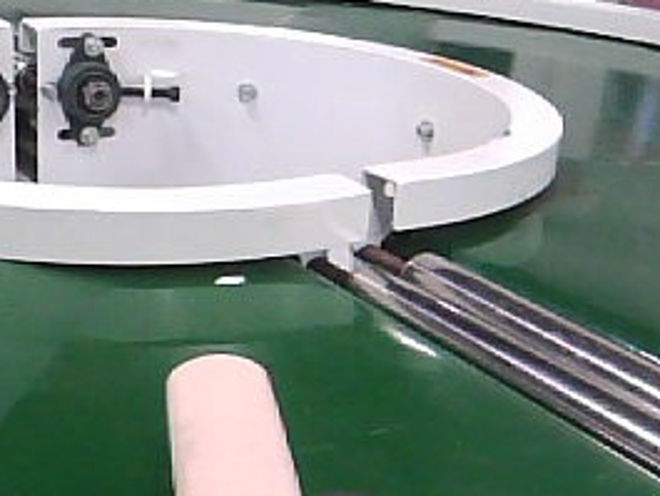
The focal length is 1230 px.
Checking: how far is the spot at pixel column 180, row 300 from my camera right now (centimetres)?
64.9 cm

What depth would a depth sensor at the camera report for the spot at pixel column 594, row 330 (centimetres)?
67.2 cm

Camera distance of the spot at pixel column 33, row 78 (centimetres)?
115.6 cm

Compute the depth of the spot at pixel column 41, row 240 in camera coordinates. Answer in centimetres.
66.3 cm

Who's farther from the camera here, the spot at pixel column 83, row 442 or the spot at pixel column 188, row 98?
the spot at pixel column 188, row 98

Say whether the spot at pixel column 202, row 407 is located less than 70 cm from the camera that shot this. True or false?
true

